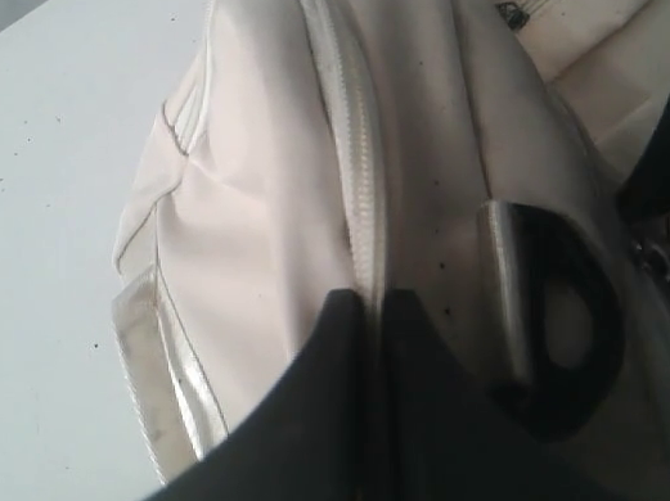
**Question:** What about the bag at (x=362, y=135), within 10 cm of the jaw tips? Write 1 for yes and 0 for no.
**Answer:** 1

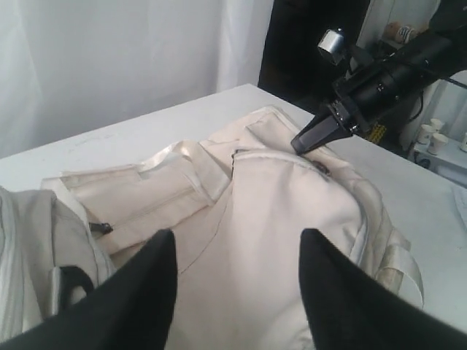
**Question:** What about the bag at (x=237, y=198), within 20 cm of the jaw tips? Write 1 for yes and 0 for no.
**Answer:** 0

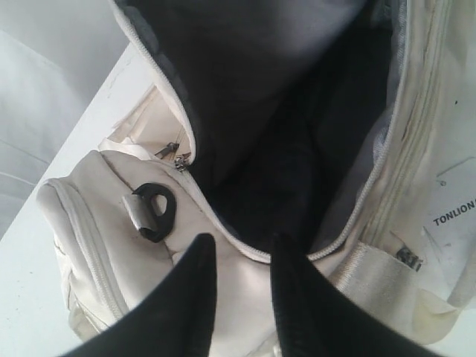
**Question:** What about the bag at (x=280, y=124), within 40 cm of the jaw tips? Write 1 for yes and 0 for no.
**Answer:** 1

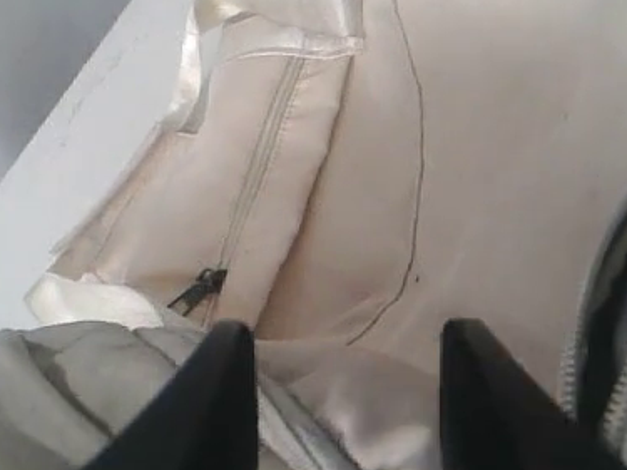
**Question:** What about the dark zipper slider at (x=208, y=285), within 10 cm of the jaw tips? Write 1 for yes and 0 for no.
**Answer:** 0

